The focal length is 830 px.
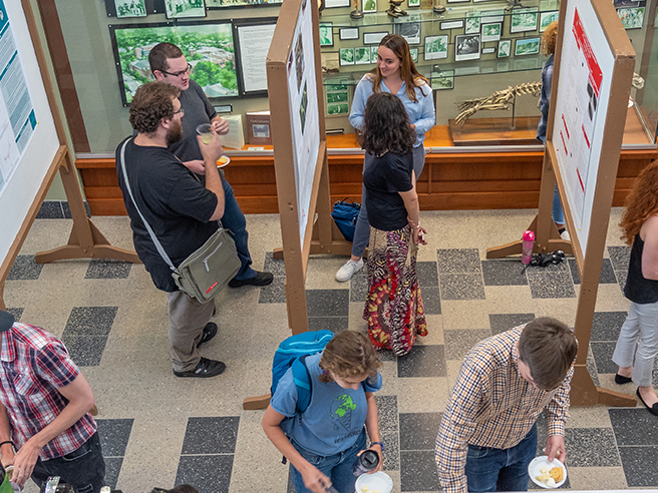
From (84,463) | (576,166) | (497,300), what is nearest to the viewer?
(84,463)

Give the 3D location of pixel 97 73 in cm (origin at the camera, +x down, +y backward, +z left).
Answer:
(-125, -624, 166)

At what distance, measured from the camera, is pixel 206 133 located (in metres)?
4.88

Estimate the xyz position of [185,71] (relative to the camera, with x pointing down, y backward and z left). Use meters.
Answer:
(-1.04, -5.05, 0.84)

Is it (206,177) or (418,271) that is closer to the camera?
(206,177)

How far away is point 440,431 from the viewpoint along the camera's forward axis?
9.66ft

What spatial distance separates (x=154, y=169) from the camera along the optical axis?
4233 mm

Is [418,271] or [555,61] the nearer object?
[555,61]

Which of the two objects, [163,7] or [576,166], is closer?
[576,166]

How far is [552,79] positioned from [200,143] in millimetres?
2167

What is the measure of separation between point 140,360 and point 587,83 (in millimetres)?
3099

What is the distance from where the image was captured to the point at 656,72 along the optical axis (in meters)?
6.17

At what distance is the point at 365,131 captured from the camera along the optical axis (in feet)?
14.2

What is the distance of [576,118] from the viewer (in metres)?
4.31

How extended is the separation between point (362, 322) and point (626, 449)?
6.10 ft

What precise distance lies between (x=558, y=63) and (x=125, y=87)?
10.4 ft

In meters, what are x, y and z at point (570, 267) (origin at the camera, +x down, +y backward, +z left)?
(0.15, -5.76, -1.71)

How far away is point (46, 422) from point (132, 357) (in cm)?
185

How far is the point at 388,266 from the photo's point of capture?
15.4ft

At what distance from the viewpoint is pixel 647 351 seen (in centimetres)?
432

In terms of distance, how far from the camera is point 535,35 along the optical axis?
5962 millimetres

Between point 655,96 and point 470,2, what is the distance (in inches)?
65.9

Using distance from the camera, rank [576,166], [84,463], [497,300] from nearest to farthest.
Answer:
1. [84,463]
2. [576,166]
3. [497,300]
